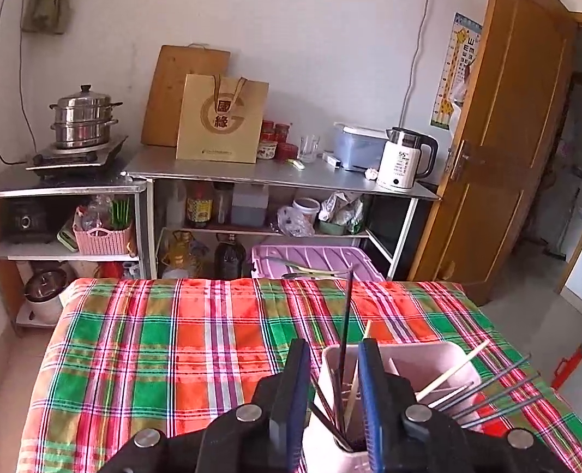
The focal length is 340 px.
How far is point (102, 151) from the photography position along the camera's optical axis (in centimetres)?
101.8

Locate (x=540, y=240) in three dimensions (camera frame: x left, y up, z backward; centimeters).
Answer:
(-278.9, 0.8, -301.3)

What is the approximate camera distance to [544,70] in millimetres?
1170

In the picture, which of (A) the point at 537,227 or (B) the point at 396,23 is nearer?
(B) the point at 396,23

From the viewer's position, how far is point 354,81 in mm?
1461

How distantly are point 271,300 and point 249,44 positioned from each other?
4.007 ft

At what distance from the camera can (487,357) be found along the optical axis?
1.574 ft

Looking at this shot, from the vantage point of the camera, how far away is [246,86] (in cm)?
113.2

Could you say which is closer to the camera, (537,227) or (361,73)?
(361,73)

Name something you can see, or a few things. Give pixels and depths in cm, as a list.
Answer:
- purple bin lid (308, 259): 147.6 cm
- kettle (403, 161): 120.1 cm
- wooden door (499, 120): 122.9 cm
- table stand steel shelves (281, 175): 120.2 cm
- paper bag (223, 120): 117.5 cm
- steamer pot (82, 120): 98.7 cm

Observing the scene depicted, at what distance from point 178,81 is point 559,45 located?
188.3cm

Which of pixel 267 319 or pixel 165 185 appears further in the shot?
pixel 165 185

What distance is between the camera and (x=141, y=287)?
1.732 feet

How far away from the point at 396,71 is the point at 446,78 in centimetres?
31.8

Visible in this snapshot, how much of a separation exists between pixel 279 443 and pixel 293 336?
1.404ft

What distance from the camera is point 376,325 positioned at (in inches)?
21.02

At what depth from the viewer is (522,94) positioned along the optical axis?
1197 mm

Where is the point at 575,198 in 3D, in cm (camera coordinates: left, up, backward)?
(-334.6, 53.7, -292.2)
